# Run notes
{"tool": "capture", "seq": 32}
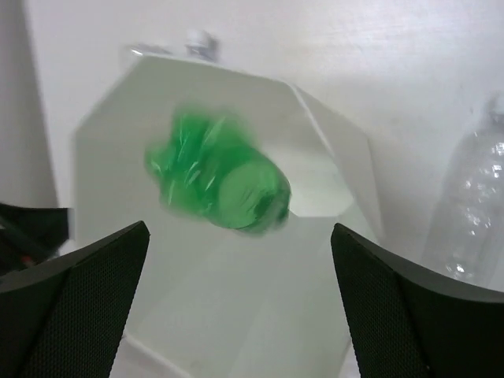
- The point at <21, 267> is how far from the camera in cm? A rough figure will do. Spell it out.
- Thirty-four centimetres.
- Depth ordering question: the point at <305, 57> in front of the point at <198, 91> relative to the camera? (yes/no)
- No.
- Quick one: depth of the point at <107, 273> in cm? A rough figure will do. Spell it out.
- Eleven centimetres.
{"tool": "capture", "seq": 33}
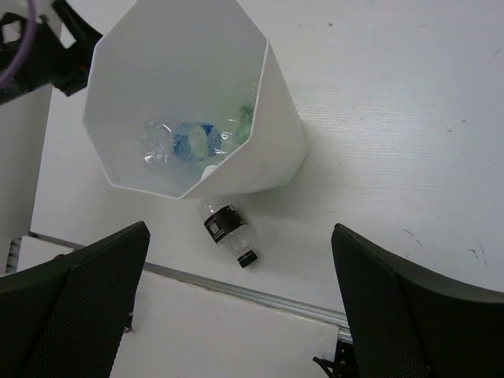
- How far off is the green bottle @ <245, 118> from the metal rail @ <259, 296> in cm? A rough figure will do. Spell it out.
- Thirty-one centimetres.
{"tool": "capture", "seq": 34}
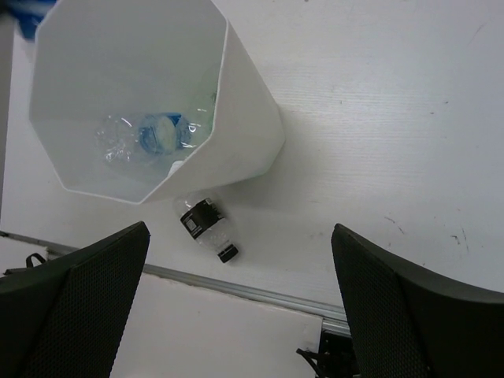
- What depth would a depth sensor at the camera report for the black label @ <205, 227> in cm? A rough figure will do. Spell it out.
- Forty-nine centimetres.
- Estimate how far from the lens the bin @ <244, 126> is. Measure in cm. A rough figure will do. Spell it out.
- Thirty centimetres.
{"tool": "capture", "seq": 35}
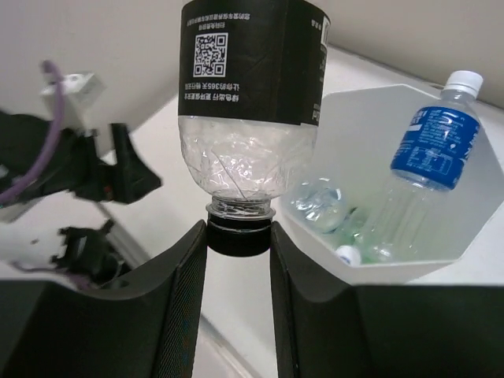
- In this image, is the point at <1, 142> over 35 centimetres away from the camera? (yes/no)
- No.
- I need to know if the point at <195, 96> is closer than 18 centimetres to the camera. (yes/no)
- Yes.
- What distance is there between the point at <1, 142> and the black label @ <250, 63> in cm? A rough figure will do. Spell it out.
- Twenty-four centimetres.
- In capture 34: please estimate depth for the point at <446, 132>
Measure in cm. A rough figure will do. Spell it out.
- Forty-two centimetres.
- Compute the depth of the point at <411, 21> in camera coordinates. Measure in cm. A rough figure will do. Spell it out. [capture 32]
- Thirty-five centimetres.
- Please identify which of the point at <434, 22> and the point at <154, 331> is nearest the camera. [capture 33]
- The point at <434, 22>.
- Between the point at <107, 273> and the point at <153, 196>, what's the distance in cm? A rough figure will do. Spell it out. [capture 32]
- Sixteen centimetres.
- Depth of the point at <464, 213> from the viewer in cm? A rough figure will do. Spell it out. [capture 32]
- Thirty-seven centimetres.
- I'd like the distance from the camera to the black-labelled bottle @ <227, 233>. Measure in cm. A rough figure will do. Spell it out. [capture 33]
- Fifty-two centimetres.
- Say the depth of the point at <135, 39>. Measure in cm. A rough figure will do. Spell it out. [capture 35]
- Seventy-three centimetres.
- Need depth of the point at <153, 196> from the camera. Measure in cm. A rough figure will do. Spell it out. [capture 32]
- Twenty-six centimetres.
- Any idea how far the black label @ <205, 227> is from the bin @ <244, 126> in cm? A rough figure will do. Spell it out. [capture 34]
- Twenty-four centimetres.
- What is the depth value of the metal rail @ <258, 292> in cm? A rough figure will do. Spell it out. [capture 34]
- Fifty-two centimetres.
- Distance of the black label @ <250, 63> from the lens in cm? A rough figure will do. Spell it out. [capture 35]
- Ten centimetres.
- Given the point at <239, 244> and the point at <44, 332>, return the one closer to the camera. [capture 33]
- The point at <44, 332>.
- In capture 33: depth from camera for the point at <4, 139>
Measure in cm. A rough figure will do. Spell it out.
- Seventy-five centimetres.
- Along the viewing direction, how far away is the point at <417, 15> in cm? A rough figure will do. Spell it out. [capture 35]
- Sixty-three centimetres.
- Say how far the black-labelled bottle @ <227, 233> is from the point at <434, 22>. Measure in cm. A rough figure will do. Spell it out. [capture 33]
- Forty-six centimetres.
